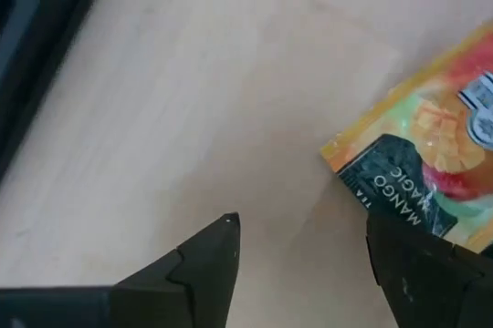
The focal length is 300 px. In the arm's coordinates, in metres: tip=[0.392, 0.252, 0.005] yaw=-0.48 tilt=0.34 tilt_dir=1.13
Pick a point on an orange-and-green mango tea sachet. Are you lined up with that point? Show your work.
Orange-and-green mango tea sachet: pixel (454, 145)
Spot straight below the gripper: (300, 217)
Error right in the image ≈ 0.052 m
Error up in the image ≈ 0.026 m
Image right, in the arm's axes = (cos(yaw), sin(yaw)) = (cos(-0.48), sin(-0.48)) = (0.887, -0.462)
Image up, in the arm's axes = (-sin(yaw), cos(yaw)) = (0.462, 0.887)
Move = error right × image right + error up × image up = 0.052 × (0.887, -0.462) + 0.026 × (0.462, 0.887) = (0.058, -0.001) m
Target = tip + move = (0.392, 0.252) + (0.058, -0.001) = (0.450, 0.251) m
Length of the move = √(0.058² + (-0.001)²) = 0.058 m
Lined up (within 0.02 m)? 0.058 ≥ 0.02, so no
